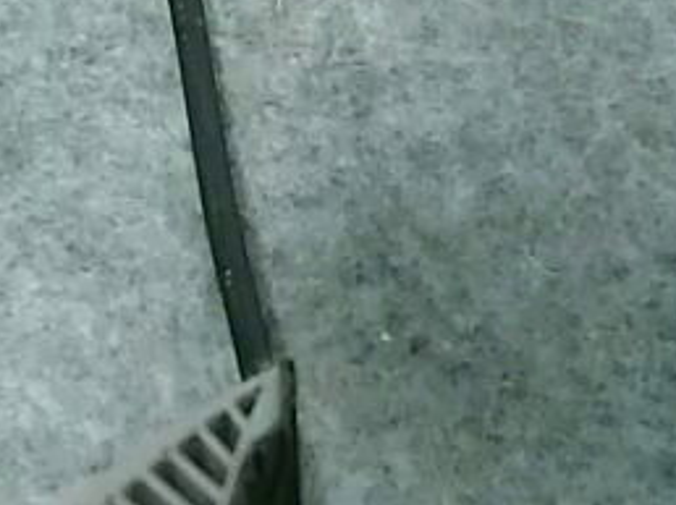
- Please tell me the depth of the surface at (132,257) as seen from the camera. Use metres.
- 0.182 m
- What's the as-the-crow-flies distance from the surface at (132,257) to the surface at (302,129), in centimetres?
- 3.2 cm
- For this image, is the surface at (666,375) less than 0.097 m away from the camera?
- Nope
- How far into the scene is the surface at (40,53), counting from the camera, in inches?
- 7.2 in
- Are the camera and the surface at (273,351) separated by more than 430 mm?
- Nope
